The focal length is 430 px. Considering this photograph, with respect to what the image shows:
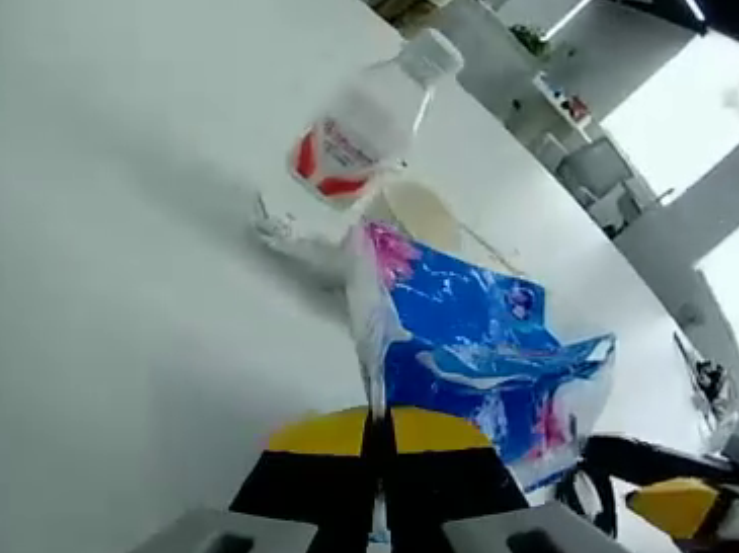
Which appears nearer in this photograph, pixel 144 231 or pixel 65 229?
pixel 65 229

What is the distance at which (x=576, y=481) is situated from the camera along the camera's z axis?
14.64 inches

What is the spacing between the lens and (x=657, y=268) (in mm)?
1478

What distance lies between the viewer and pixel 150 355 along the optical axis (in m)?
0.20

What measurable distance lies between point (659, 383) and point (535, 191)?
52.3 centimetres

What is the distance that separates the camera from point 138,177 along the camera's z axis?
24.8cm

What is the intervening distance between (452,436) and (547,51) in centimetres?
400.9

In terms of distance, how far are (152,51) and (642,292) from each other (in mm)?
1347

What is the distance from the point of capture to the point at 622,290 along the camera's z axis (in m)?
0.94

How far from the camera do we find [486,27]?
1.44 meters

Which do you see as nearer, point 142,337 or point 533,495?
point 142,337

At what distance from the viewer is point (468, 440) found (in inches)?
3.81

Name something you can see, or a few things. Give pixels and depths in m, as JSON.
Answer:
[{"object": "red label", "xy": [335, 163], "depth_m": 0.240}, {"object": "white table", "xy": [23, 242], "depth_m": 0.174}]

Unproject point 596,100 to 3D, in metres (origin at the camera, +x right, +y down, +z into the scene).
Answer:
(2.721, -2.026, 4.266)

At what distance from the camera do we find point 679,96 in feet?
10.15

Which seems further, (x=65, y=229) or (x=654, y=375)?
(x=654, y=375)

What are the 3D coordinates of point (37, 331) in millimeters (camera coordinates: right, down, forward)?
(-162, 33, 163)

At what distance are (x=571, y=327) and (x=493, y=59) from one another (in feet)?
4.30
